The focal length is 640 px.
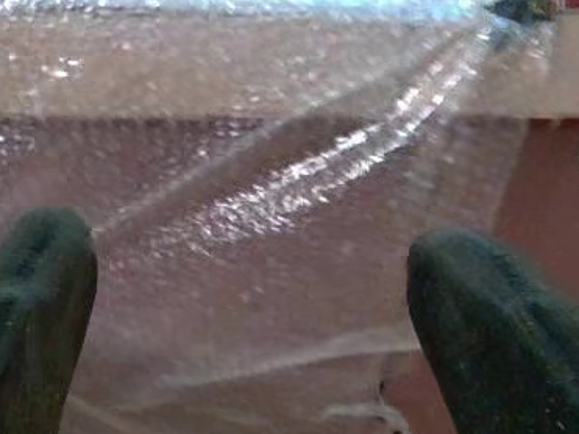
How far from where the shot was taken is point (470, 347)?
0.284 feet

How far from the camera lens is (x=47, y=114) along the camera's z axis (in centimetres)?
36.4

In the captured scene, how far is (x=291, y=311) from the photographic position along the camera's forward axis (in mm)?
491

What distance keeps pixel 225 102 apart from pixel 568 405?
318 mm

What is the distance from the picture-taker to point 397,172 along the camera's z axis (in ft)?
1.316

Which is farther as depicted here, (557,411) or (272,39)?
(272,39)

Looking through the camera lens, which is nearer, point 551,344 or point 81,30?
point 551,344

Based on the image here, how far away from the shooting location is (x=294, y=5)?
33.9 centimetres

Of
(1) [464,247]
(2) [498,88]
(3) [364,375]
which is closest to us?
(1) [464,247]

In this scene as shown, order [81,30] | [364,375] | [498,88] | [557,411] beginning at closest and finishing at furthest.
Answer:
[557,411] → [81,30] → [498,88] → [364,375]

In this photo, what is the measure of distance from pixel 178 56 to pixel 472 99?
0.556ft

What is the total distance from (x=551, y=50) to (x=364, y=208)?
5.48 inches

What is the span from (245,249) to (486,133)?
0.570ft

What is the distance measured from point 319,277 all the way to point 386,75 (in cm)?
16.1

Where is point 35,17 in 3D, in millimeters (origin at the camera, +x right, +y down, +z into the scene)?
(-140, -109, 331)

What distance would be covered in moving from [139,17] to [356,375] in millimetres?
413

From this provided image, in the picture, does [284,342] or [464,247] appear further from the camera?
[284,342]

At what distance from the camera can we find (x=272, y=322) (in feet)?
1.649

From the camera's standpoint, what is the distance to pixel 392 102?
1.222 ft

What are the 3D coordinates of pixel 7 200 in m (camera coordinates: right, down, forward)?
(-0.191, -0.011, 0.405)

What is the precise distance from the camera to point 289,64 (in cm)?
35.5

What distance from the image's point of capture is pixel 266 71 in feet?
1.169

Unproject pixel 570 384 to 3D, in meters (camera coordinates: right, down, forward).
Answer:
(0.029, 0.017, 0.068)
